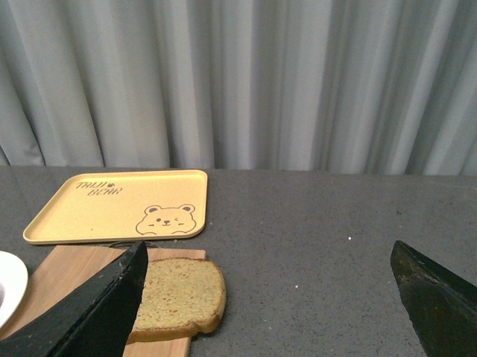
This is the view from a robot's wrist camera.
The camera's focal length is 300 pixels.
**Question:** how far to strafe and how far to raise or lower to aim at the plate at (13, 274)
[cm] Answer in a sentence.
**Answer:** Centering the claw on the plate at (13, 274) means moving it 31.4 centimetres to the left and 23.9 centimetres down.

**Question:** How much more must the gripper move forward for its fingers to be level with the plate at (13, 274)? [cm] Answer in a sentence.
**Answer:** The fingertips would draw even with the plate at (13, 274) after a forward move of 20.5 centimetres.

